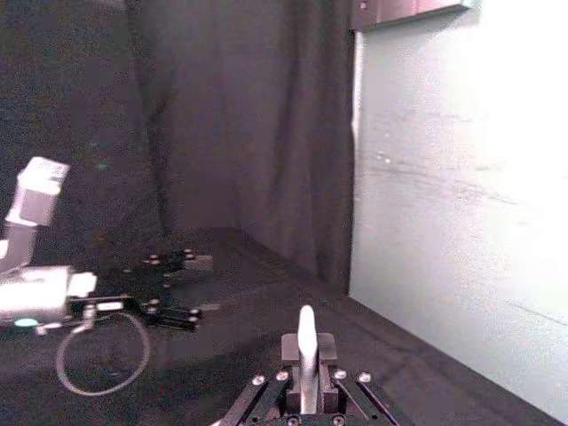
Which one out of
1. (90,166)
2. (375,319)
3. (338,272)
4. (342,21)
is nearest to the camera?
(375,319)

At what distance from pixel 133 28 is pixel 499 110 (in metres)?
0.71

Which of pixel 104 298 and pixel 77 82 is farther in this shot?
pixel 77 82

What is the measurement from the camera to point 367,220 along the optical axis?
92.3cm

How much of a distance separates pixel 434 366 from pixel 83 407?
402 mm

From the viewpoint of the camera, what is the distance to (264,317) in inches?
20.87

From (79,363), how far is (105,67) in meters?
0.55

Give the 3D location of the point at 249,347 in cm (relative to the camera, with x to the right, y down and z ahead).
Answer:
(-4.5, 17.9, 46.5)

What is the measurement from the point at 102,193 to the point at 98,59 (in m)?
0.27

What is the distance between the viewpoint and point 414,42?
0.73 metres

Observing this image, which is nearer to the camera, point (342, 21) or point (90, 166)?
point (90, 166)

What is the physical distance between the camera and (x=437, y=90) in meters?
0.70

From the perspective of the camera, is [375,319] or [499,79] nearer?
[375,319]

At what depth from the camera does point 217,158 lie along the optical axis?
85.4cm

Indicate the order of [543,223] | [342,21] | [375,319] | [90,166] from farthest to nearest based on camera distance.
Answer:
[342,21], [90,166], [543,223], [375,319]

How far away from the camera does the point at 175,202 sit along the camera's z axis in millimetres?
851

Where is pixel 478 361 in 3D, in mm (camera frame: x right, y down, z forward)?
(417, 317, 740)

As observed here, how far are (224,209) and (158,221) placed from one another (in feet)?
0.54

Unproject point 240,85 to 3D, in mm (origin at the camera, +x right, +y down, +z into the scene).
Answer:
(-101, -297, 810)

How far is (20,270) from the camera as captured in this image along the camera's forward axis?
33.0 cm

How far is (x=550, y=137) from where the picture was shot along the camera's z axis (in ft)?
1.86

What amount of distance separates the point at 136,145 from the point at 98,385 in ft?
1.70

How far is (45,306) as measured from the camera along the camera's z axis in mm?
337
